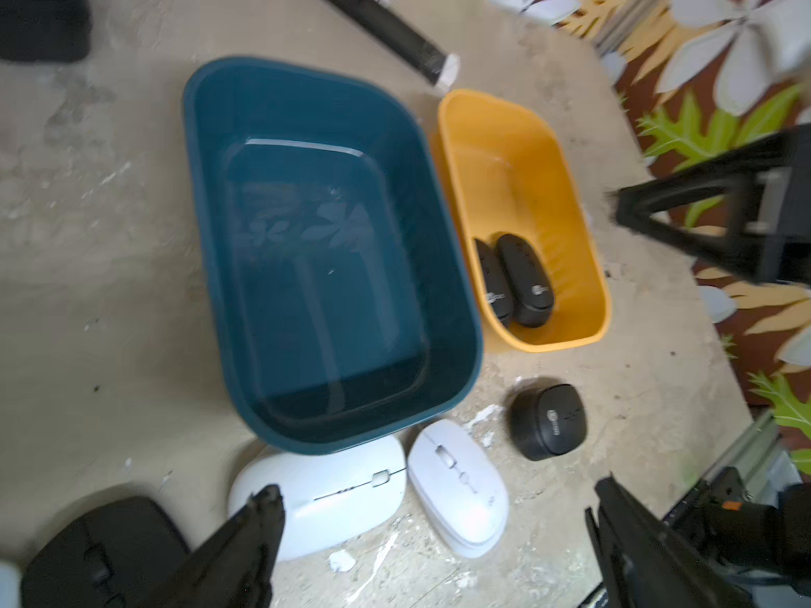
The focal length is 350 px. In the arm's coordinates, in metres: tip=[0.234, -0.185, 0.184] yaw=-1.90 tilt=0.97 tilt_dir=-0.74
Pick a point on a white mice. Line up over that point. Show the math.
White mice: pixel (324, 501)
Going straight down, the gripper lands at: (327, 479)
Gap right in the image ≈ 0.000 m
Gap up in the image ≈ -0.012 m
Image right, in the arm's axes = (cos(yaw), sin(yaw)) = (cos(-1.90), sin(-1.90)) = (-0.323, -0.946)
Image up, in the arm's axes = (-sin(yaw), cos(yaw)) = (0.946, -0.323)
Move = gap right × image right + gap up × image up = 0.000 × (-0.323, -0.946) + (-0.012) × (0.946, -0.323) = (-0.011, 0.004) m
Goal = tip + move = (0.234, -0.185) + (-0.011, 0.004) = (0.223, -0.181) m
Distance to move = √((-0.011)² + 0.004²) = 0.012 m
Lined up already (within 0.02 m)? 0.012 < 0.02, so yes
